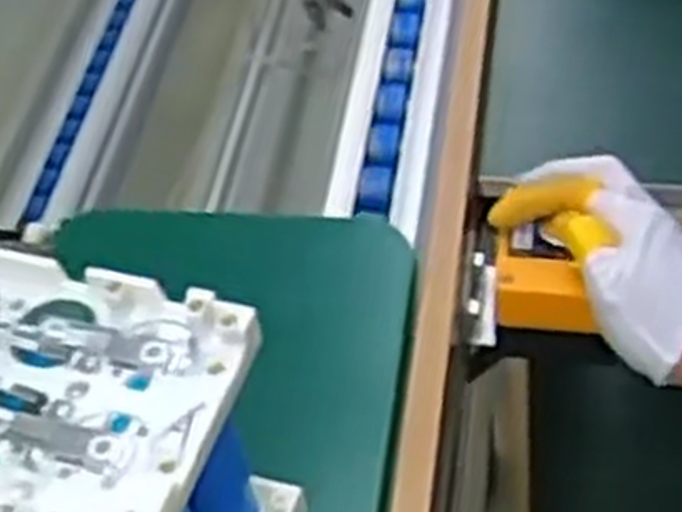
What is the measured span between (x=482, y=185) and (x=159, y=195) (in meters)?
1.253

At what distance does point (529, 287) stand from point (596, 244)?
0.051 metres

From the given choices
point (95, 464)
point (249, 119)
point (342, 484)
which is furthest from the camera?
point (249, 119)

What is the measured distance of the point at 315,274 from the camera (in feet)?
2.297

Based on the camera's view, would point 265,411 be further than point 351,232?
No

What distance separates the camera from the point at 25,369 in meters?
0.480

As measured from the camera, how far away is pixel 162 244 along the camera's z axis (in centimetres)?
71.3

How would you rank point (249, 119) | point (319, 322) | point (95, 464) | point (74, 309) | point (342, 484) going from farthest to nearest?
1. point (249, 119)
2. point (319, 322)
3. point (342, 484)
4. point (74, 309)
5. point (95, 464)

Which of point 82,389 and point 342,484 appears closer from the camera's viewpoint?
point 82,389

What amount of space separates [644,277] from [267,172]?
4.244 feet

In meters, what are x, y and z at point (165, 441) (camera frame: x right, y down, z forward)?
(-0.062, 0.066, 0.456)

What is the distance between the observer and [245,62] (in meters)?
1.739

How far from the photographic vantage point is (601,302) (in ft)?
2.150

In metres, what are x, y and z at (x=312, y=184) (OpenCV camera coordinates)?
(-0.044, -0.112, 1.938)

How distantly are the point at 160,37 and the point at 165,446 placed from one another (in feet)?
5.099

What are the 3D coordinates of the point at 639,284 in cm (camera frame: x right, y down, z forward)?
(15.7, 1.5, 64.8)

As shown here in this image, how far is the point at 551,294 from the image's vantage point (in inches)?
27.00

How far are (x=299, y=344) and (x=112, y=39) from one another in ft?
3.426

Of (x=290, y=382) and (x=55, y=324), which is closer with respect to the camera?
(x=55, y=324)

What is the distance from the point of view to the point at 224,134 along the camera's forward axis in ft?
6.141

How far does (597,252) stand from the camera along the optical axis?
0.652 m

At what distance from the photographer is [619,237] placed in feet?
2.144
